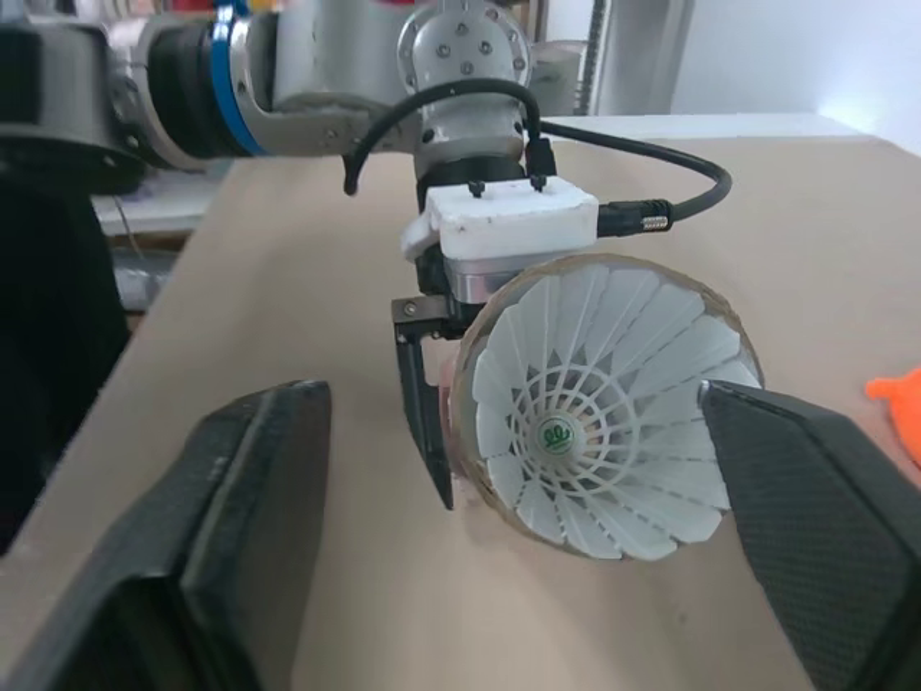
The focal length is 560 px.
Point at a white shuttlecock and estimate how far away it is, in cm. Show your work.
Location: (615, 493)
Opposite edges: (573, 549), (643, 266)
Span in pixels = sqrt((643 - 573)^2 + (549 - 266)^2) = 292 px
True span ≈ 7.4 cm
Depth = focal length * true span / span in pixels = 560 * 7.4 / 292 = 14.2 cm
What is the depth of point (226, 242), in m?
0.442
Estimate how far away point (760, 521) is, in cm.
8.3
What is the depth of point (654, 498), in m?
0.148
